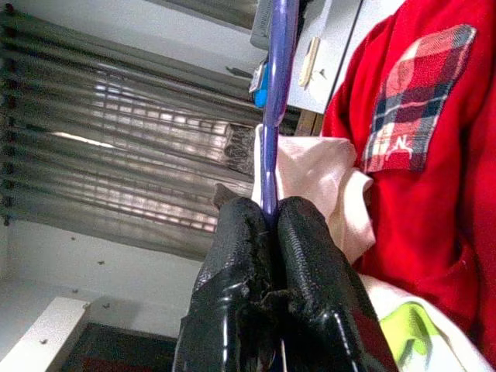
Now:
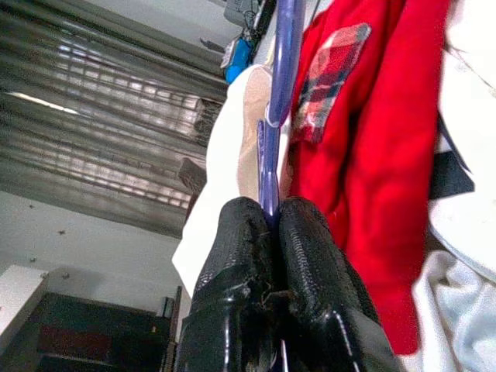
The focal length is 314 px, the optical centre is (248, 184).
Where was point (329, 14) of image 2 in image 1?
[398, 21]
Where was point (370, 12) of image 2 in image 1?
[469, 11]
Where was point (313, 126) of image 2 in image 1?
[410, 152]
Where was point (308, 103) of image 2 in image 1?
[391, 124]
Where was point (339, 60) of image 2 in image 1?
[430, 71]
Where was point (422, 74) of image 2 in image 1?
out of view
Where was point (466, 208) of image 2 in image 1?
out of view
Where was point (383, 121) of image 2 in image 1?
out of view
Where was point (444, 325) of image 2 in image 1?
out of view
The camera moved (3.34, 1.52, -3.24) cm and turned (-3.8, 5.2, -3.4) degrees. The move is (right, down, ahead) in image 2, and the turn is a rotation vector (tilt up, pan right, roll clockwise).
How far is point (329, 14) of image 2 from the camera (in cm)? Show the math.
Same point in image 1: (398, 21)
Lens distortion: small
Corrected for the turn = (398, 21) rotated by (3.8, -5.2, 3.4) degrees = (379, 9)
Parallax in x = 379 - 329 = 50 px
Pixels from centre = 379 - 248 = 131 px
Depth = (focal length * move right - pixels from centre * move ahead) / parallax = (314 * 3.34 - 131 * (-3.24)) / 50 = (1048.76 - (-424.44)) / 50 = 1473.2 / 50 = 29.5 cm
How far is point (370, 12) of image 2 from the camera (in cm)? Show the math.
Same point in image 1: (469, 11)
Lens distortion: small
Corrected for the turn = (469, 11) rotated by (3.8, -5.2, 3.4) degrees = (446, 7)
Parallax in x = 446 - 370 = 76 px
Pixels from centre = 446 - 248 = 198 px
Depth = (focal length * move right - pixels from centre * move ahead) / parallax = (314 * 3.34 - 198 * (-3.24)) / 76 = (1048.76 - (-641.52)) / 76 = 1690.28 / 76 = 22.2 cm
